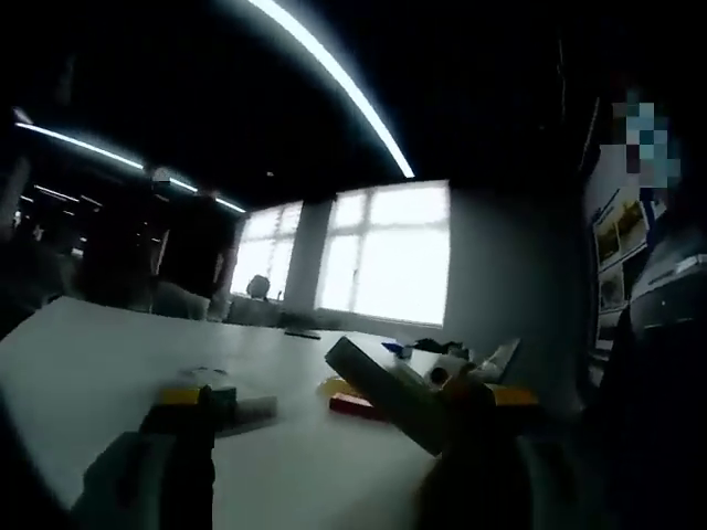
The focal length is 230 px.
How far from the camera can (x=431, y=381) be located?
0.300 metres

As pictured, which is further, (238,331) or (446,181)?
(446,181)

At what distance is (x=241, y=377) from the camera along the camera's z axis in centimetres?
43.2

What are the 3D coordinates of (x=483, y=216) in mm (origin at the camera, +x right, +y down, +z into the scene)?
(1516, -700, 2287)

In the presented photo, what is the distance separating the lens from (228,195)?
416.3cm

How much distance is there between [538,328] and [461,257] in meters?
1.167

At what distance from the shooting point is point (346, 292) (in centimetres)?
312.4

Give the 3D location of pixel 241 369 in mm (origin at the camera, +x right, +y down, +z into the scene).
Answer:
(-258, 216, 482)

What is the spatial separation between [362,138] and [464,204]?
149.3cm

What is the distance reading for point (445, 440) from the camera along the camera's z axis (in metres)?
0.131

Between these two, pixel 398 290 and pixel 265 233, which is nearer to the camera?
pixel 398 290

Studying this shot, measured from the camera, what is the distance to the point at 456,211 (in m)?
2.482

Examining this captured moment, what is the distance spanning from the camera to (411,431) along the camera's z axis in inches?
5.54

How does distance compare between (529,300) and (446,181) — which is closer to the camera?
(529,300)

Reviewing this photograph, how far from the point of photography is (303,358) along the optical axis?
0.756 m

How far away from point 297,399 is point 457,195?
282.5cm

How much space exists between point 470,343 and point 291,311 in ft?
8.395
